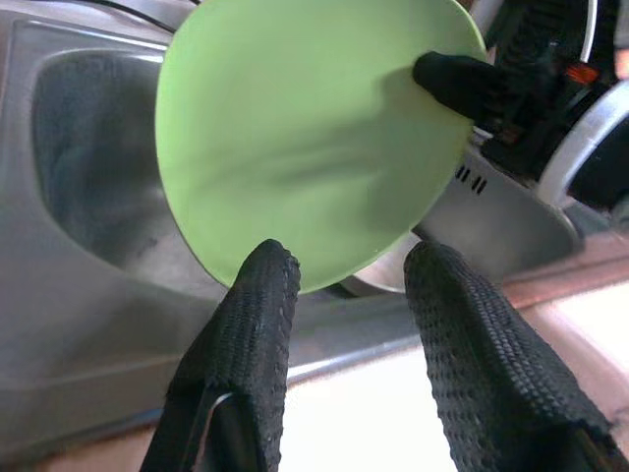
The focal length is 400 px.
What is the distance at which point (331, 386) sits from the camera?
15.6 centimetres

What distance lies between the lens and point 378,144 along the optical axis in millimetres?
237

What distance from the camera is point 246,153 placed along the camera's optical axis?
26.8 cm

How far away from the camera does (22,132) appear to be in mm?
229

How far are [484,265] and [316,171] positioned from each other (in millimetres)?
328

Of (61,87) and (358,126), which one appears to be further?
(61,87)

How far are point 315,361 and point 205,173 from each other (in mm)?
171

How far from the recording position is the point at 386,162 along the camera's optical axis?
0.765ft

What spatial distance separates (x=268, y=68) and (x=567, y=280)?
0.272m

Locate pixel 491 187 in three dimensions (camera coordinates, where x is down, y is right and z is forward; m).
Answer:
(-0.070, 0.218, 0.489)

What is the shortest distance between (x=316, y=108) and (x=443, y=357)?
0.206m

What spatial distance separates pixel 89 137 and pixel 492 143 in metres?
0.352

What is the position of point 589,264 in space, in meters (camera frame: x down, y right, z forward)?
(0.017, 0.238, 0.343)

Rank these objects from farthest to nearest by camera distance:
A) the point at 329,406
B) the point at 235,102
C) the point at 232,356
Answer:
the point at 235,102 → the point at 329,406 → the point at 232,356

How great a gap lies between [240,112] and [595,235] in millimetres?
375

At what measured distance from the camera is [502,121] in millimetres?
198

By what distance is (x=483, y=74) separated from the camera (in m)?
0.202

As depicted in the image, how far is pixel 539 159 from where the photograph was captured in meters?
0.188

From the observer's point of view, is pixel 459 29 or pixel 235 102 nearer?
pixel 459 29

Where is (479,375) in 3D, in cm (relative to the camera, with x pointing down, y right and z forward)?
(2.0, 2.5, 6.1)

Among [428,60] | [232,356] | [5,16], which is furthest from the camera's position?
[5,16]

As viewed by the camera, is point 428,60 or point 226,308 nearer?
point 226,308

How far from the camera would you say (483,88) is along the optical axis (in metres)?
0.202
